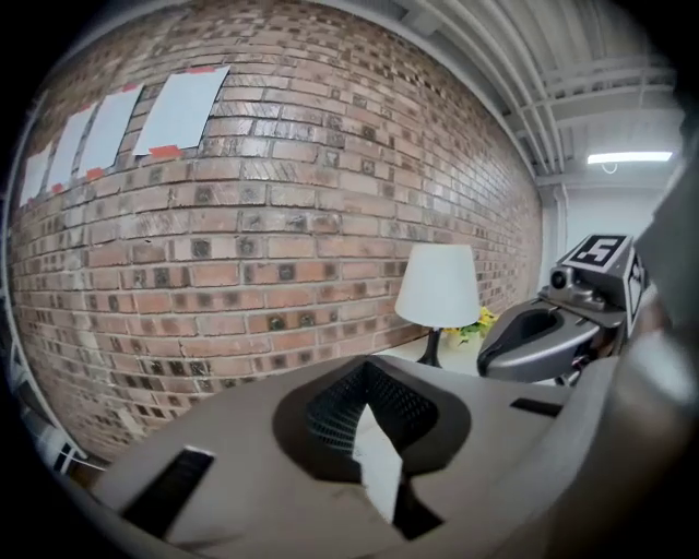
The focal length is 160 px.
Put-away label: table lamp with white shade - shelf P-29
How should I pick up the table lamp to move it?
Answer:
Hold it by its dark base, not the shade.
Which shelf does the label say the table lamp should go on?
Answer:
Shelf P-29.
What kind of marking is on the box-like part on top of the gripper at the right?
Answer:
A black-and-white square marker pattern.
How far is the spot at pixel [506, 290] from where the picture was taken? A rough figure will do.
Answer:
The spot at pixel [506, 290] appears at a camera distance of 110 centimetres.
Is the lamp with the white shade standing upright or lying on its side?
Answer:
The lamp is standing upright.
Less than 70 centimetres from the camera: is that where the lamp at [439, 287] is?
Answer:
yep
